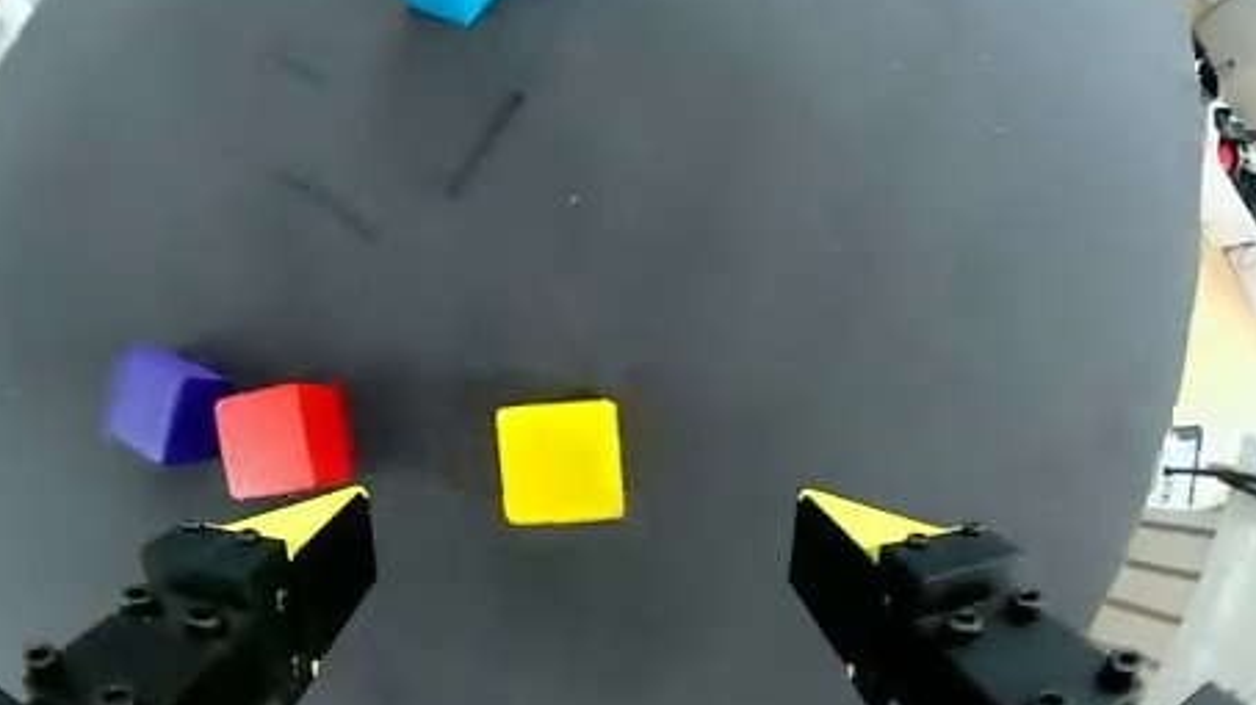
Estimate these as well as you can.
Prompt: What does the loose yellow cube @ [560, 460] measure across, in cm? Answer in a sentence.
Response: The loose yellow cube @ [560, 460] has a width of 3.0cm.

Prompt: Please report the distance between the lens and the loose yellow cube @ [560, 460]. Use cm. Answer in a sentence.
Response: In camera coordinates, the loose yellow cube @ [560, 460] has a depth of 14.0cm.

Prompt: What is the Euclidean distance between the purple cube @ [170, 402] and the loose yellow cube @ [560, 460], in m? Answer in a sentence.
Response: distance from the purple cube @ [170, 402] to the loose yellow cube @ [560, 460] is roughly 0.120m

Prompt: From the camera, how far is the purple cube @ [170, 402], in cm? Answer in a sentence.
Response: The purple cube @ [170, 402] has a depth from the camera of 14.3cm.

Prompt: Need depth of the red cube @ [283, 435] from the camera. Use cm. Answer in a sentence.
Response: The camera sees the red cube @ [283, 435] at a depth of 14.2cm.

